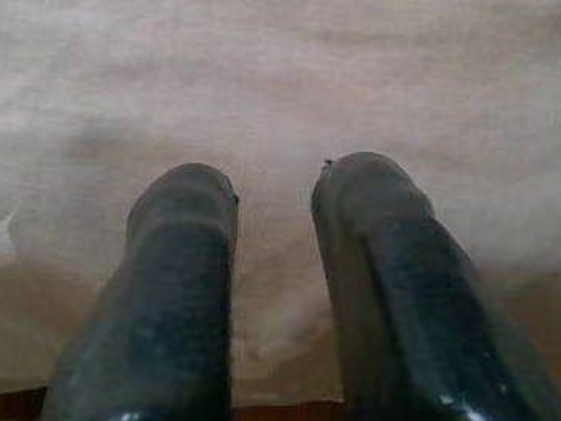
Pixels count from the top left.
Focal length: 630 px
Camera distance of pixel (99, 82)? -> 13.3 cm from the camera.
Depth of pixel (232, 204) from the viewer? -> Its depth is about 11.9 cm.
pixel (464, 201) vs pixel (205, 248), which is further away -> I think pixel (464, 201).
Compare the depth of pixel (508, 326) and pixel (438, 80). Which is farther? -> Pixel (438, 80).
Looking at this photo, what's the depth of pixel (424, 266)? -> It's roughly 6.6 cm from the lens.
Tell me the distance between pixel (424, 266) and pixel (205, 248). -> I'd say 2.3 cm.
